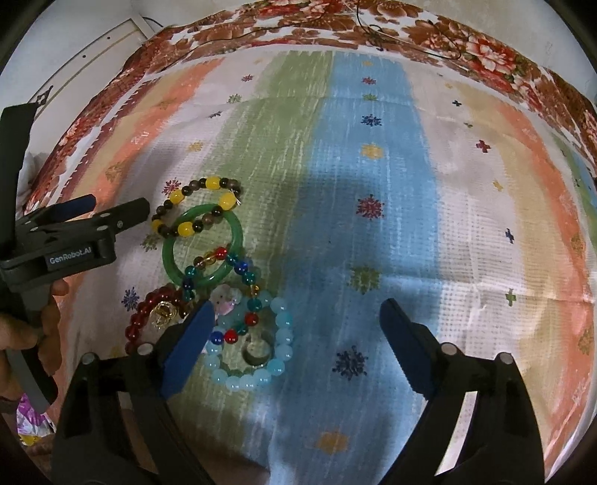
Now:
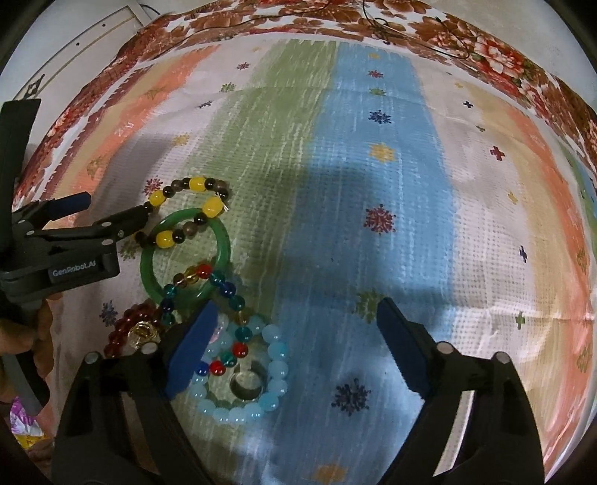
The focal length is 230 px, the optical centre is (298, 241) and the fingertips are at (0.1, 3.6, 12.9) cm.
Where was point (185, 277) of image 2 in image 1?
[204, 259]
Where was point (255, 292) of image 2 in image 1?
[264, 271]
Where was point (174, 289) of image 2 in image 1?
[194, 270]
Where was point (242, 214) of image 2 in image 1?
[252, 207]
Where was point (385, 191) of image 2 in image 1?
[375, 184]
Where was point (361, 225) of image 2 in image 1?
[354, 213]
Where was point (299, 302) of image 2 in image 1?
[302, 278]
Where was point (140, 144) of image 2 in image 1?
[156, 151]
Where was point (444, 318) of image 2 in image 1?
[432, 291]
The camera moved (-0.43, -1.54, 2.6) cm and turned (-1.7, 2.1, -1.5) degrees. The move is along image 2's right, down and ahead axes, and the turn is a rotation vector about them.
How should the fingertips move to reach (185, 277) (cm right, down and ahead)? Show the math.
In image 1: (204, 259)
Lens distortion: too large to triangulate
Estimated depth ≈ 12.8 cm
Right of the camera ≈ -7.0 cm
Down from the camera ≈ 2.2 cm
Offset = (right, down, depth) − fingertips = (-7.0, 2.2, 12.8) − (0.1, 3.6, 12.9) = (-7.1, -1.4, -0.1) cm
Would closing now pinch that exact spot? no
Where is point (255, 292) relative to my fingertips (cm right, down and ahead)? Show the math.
In image 1: (264, 271)
Lens distortion: small
Corrected for the turn = (264, 271) rotated by (1.7, -2.1, 1.5) degrees = (255, 263)
Disparity in y = 263 − 292 = -29 px
Pixels from centre = 263 − 241 = 22 px
Depth = (focal length × move down − pixels from centre × move ahead) / disparity = (230 × (-1.54) − 22 × 2.6) / (-29) = (-354.2 − 57.2) / (-29) = -411.4 / (-29) = 14.2 cm
Right of the camera ≈ -2.8 cm
Down from the camera ≈ 3.3 cm
Offset = (right, down, depth) − fingertips = (-2.8, 3.3, 14.2) − (0.1, 3.6, 12.9) = (-2.9, -0.3, 1.3) cm
Would closing now pinch that exact spot? maybe
